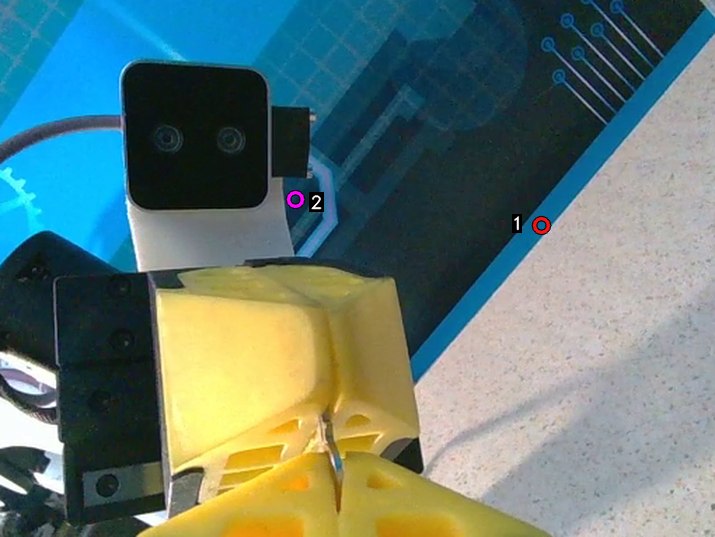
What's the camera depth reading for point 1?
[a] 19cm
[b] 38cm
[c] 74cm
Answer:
c
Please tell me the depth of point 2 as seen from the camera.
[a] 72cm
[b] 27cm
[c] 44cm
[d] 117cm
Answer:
a
